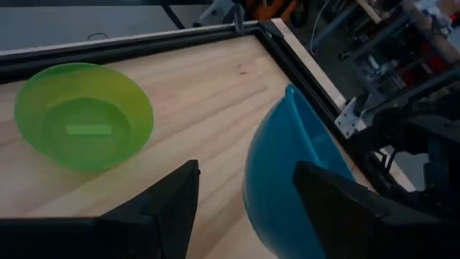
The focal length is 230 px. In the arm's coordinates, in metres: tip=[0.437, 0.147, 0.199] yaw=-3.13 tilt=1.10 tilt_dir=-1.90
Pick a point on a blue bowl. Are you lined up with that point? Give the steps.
Blue bowl: at (284, 180)
Where the gripper would land if it went straight down: (142, 242)
Gap right in the image ≈ 0.024 m
Gap up in the image ≈ 0.003 m
Image right, in the arm's axes = (cos(yaw), sin(yaw)) = (cos(-3.13), sin(-3.13)) = (-1.000, -0.012)
Image up, in the arm's axes = (-sin(yaw), cos(yaw)) = (0.012, -1.000)
Move = gap right × image right + gap up × image up = 0.024 × (-1.000, -0.012) + 0.003 × (0.012, -1.000) = (-0.024, -0.003) m
Goal = tip + move = (0.437, 0.147) + (-0.024, -0.003) = (0.413, 0.144) m
Distance to move = √((-0.024)² + (-0.003)²) = 0.024 m
Lined up (within 0.02 m)? 0.024 ≥ 0.02, so no
